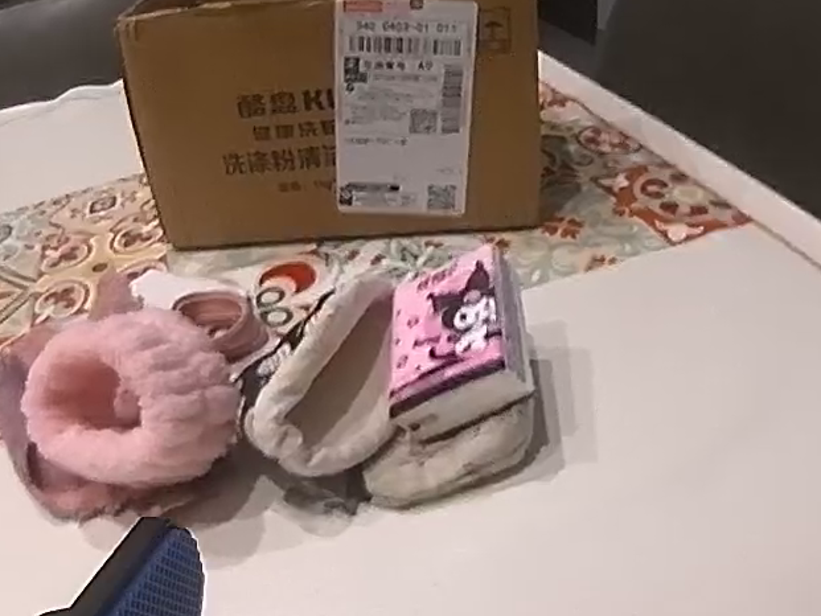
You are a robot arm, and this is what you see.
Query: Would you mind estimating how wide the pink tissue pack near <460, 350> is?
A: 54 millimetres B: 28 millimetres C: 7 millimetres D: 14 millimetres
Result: A
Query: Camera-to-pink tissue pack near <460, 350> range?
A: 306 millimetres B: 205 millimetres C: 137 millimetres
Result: A
